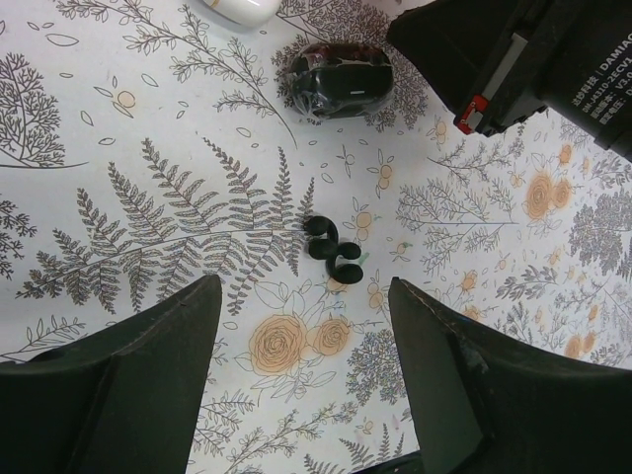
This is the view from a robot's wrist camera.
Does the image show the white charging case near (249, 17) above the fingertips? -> yes
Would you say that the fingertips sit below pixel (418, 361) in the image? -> no
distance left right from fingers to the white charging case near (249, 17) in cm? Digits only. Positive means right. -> -2.8
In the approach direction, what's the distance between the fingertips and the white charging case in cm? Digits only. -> 11.8
